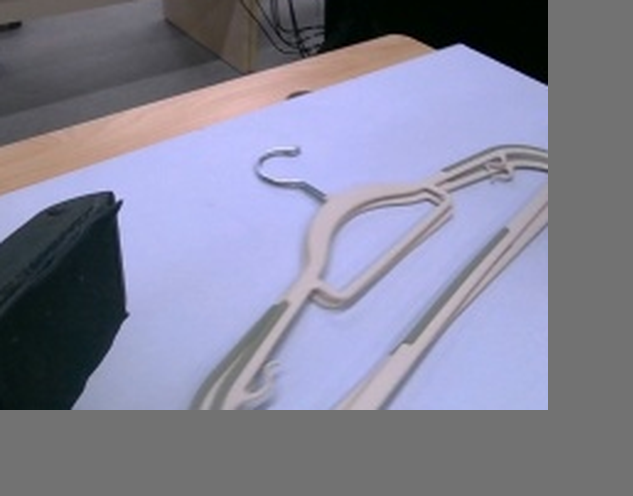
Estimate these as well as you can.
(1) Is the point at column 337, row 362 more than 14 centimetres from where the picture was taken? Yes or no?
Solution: Yes
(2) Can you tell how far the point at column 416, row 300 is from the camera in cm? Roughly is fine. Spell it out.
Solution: Thirty-six centimetres
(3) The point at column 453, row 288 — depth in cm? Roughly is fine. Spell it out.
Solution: Thirty-six centimetres
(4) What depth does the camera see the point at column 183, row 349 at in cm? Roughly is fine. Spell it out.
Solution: Thirty-two centimetres
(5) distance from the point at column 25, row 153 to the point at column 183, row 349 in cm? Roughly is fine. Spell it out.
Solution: Twenty-seven centimetres
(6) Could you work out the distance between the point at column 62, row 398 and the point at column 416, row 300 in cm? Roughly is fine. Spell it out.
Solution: Thirty-one centimetres
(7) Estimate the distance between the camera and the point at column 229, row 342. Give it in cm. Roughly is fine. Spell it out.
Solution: Thirty-three centimetres
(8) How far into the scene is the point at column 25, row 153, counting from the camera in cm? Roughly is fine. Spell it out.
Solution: Forty-nine centimetres
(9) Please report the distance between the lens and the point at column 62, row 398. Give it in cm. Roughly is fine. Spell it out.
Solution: Eight centimetres
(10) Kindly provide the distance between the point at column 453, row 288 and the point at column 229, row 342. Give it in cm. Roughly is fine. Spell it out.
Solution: Fifteen centimetres
